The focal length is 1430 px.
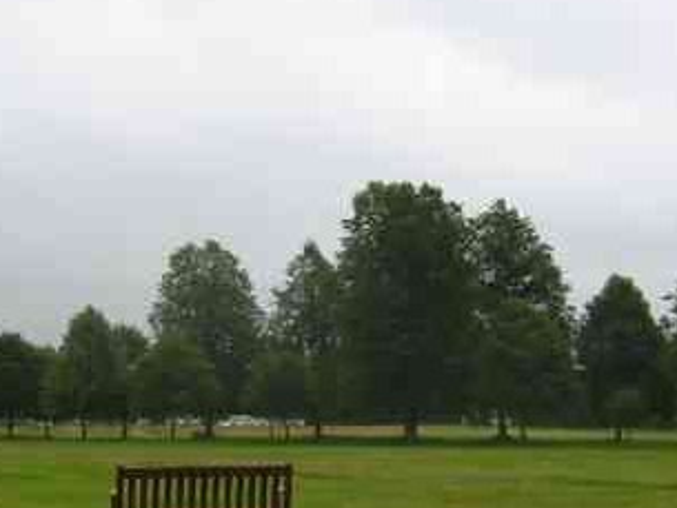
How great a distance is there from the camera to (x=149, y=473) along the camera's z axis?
56.0ft

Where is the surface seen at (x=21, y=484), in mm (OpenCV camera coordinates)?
(-7450, 5418, 33081)

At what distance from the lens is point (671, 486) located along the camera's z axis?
115 ft

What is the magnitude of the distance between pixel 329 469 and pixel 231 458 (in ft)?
45.1

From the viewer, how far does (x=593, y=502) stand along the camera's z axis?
29038 mm

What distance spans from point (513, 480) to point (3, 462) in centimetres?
1783

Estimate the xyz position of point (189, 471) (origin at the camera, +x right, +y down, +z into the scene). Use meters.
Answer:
(-1.81, 2.64, 17.18)

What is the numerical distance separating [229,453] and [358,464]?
63.3 feet

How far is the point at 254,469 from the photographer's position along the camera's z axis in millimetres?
17499

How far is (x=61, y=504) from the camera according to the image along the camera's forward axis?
26.5 m

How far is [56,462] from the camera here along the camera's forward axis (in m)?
47.0

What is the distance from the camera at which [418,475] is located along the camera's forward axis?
132ft

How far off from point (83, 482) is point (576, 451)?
3843 centimetres

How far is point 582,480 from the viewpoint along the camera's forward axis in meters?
38.1

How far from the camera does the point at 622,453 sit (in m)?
64.9

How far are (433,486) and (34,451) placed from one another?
3199 cm

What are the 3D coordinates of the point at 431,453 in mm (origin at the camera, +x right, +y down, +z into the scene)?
(4261, 9144, 64952)
